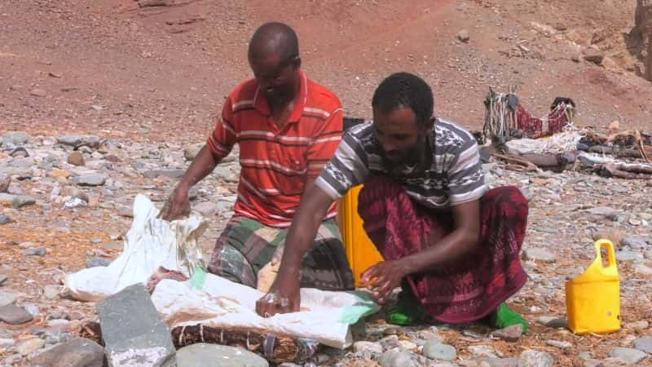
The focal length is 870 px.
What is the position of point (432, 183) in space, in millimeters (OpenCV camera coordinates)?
(416, 2, 3398)

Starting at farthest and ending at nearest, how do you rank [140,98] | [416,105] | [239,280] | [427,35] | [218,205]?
[427,35] > [140,98] > [218,205] > [239,280] > [416,105]

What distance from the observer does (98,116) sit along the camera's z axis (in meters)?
10.7

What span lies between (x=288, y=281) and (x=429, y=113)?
0.80m

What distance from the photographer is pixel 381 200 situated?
3441 mm

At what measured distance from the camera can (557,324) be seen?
354 cm

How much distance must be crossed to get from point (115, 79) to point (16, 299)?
10.5 m

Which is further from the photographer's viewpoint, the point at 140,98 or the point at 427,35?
the point at 427,35

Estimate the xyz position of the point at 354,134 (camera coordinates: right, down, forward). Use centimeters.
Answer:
(11, -19, 339)

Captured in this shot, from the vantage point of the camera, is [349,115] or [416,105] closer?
[416,105]

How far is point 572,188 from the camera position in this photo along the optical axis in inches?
295

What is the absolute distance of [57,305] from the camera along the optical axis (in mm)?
3705

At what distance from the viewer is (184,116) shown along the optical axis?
11.5 m

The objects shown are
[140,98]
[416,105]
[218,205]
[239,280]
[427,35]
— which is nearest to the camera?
[416,105]

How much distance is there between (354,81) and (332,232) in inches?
491

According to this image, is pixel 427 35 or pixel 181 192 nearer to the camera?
pixel 181 192

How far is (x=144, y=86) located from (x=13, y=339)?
10.7 meters

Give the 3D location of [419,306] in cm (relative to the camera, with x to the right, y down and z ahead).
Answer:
(38, 50, 354)

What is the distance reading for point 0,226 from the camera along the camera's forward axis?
495cm

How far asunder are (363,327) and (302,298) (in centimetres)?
27

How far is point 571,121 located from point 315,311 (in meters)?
7.63

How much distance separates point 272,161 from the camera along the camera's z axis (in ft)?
12.1

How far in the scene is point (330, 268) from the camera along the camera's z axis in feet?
12.0
